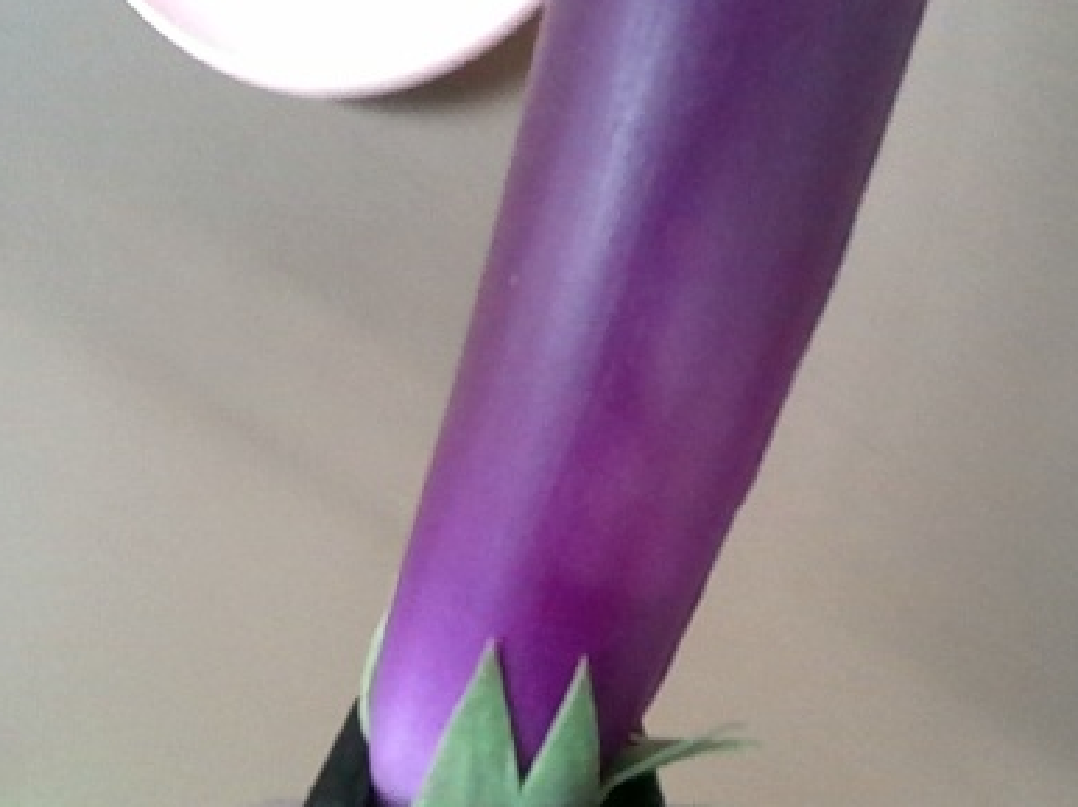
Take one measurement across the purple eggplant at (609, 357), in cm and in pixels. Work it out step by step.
Physical span ~ 3.5 cm
Opposite edges: (472, 323), (783, 400)
Span in the image = sqrt((783 - 472)**2 + (400 - 323)**2) = 320 px
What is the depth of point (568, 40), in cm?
10.8
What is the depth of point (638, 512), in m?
0.116
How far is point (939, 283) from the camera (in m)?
0.261
